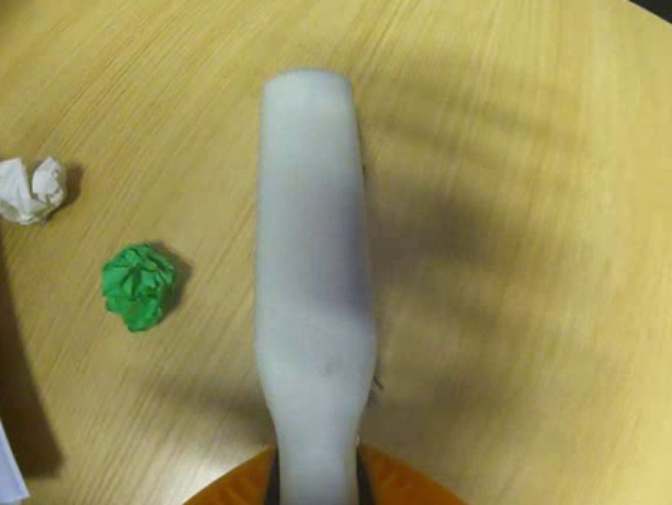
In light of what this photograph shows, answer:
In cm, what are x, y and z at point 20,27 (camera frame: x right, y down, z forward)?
(-23.1, -19.5, 24.1)

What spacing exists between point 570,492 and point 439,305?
0.12 metres

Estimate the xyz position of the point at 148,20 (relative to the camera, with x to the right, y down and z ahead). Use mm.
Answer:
(-112, -164, 231)

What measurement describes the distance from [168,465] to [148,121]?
0.622ft

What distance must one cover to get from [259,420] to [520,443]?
113mm

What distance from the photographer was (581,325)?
181 mm

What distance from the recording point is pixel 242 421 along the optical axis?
177mm

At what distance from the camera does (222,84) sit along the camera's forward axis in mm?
215

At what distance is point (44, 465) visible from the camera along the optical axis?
0.540 ft

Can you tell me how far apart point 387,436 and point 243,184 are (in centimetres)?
13.9

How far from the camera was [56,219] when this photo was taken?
20.4 centimetres

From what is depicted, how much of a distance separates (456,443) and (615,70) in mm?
251

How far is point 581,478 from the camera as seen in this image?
163mm

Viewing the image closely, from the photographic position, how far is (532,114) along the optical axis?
0.681ft

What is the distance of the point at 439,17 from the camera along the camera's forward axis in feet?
0.74

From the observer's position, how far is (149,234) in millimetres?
200

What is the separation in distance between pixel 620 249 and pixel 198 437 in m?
0.22

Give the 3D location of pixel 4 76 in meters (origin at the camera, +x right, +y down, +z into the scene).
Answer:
(-0.220, -0.139, 0.227)
